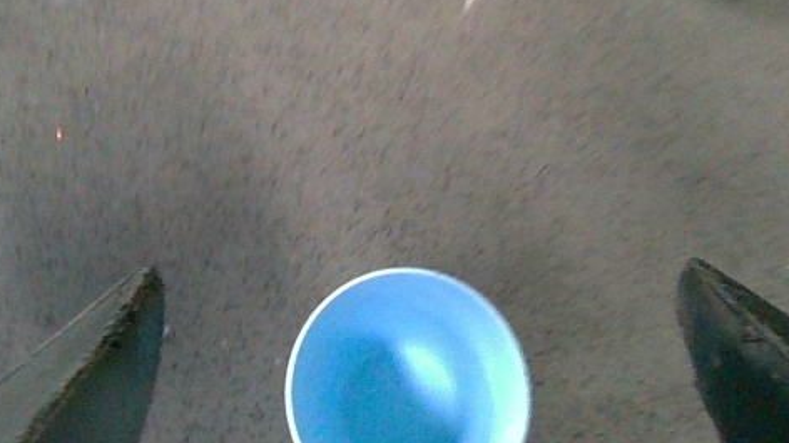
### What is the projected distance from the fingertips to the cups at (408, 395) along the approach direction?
4.6 inches

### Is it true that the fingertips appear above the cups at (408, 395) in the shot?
yes

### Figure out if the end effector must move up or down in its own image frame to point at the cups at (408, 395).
down

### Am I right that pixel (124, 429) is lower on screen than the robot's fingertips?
yes

